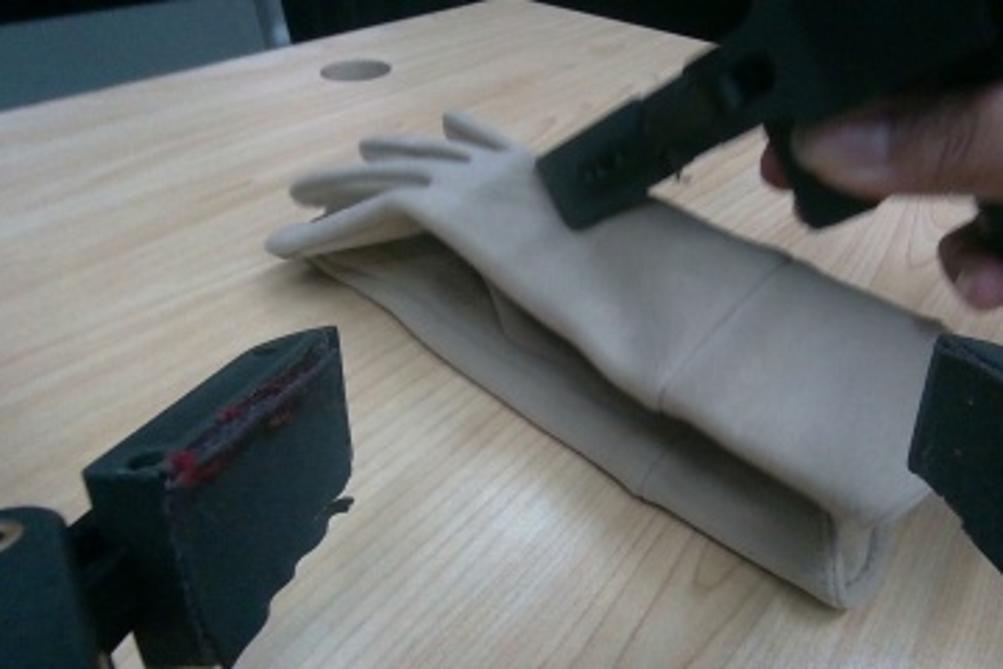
- the beige glove at (748,347) distance from lens: 15.5 cm
- width across the beige glove at (748,347): 7.6 cm
